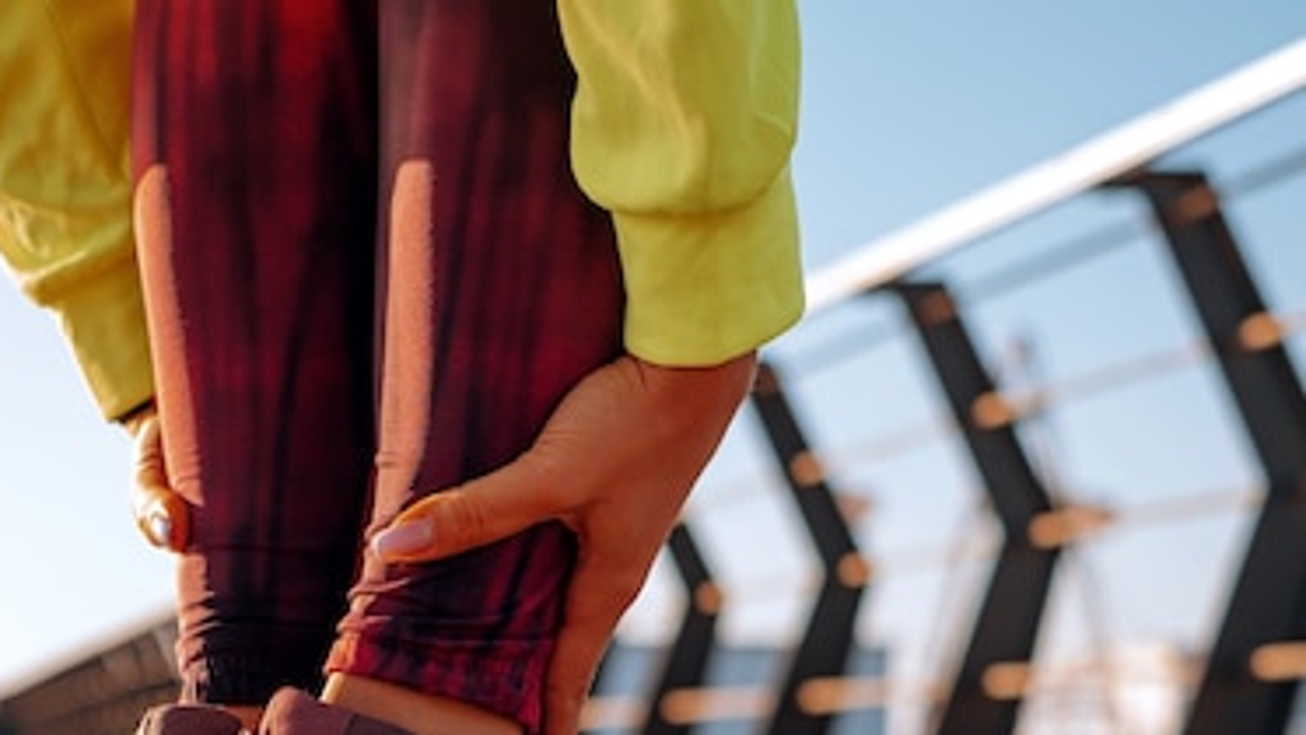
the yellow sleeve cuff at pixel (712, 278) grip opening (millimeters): 80
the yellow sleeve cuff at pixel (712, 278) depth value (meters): 1.557
